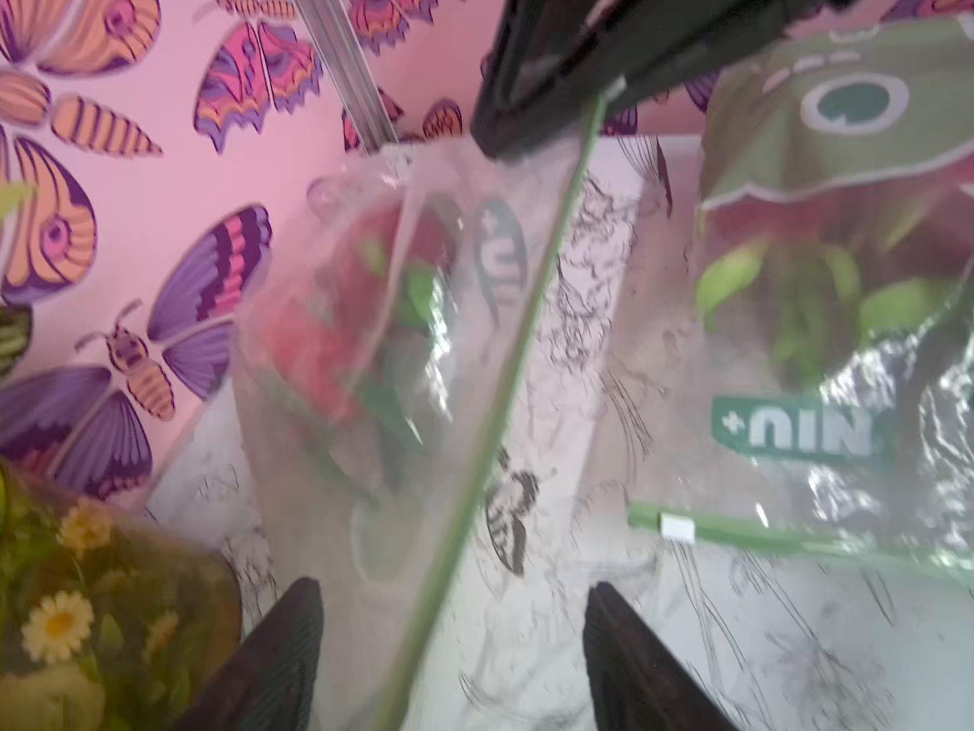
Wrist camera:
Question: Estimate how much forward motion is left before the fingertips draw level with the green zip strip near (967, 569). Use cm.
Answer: 5.7 centimeters

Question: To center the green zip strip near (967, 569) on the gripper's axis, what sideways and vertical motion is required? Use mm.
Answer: 202 millimeters right, then 61 millimeters down

